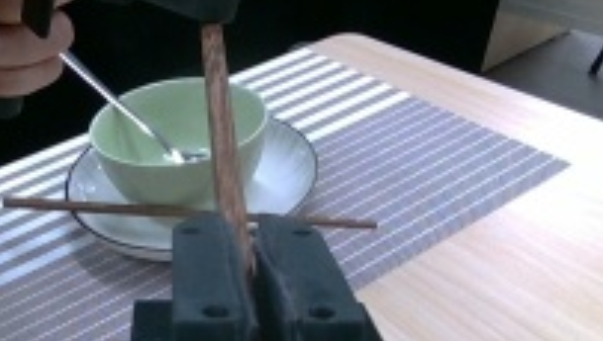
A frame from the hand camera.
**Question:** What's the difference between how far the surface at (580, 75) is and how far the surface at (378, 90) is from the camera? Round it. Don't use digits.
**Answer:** One hundred forty-six centimetres

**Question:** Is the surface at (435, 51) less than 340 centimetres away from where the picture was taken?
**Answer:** Yes

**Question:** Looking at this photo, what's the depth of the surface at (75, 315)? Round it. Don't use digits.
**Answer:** Thirty-eight centimetres

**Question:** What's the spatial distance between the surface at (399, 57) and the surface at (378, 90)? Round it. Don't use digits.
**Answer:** Seven centimetres

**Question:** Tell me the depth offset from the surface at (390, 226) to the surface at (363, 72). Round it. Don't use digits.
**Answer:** Twenty centimetres

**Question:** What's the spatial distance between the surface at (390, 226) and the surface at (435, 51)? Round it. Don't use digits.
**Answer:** One hundred twenty-seven centimetres

